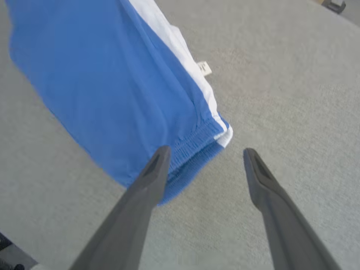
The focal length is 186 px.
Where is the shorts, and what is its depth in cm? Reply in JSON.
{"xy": [108, 86], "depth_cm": 19.4}
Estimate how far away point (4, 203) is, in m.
0.196
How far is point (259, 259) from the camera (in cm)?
18.6
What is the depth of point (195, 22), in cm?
23.8
